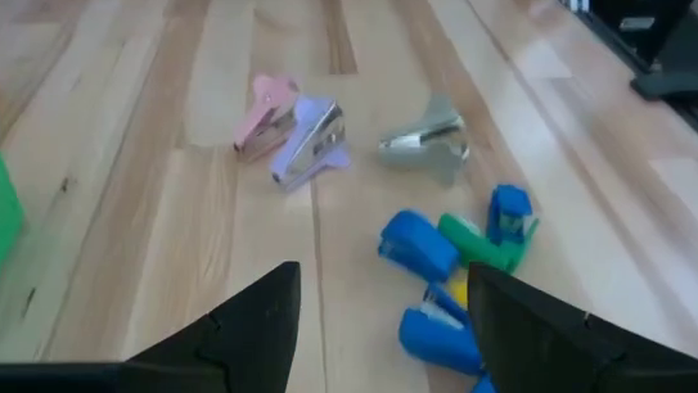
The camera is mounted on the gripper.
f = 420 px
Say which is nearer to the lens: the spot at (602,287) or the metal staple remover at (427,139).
the spot at (602,287)
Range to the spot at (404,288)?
20.5 centimeters
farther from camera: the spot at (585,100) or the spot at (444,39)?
the spot at (444,39)
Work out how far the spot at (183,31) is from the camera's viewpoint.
37.7 centimeters
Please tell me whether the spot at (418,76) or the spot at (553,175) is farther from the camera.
the spot at (418,76)
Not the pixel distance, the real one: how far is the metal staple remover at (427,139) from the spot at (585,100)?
15.4 centimeters
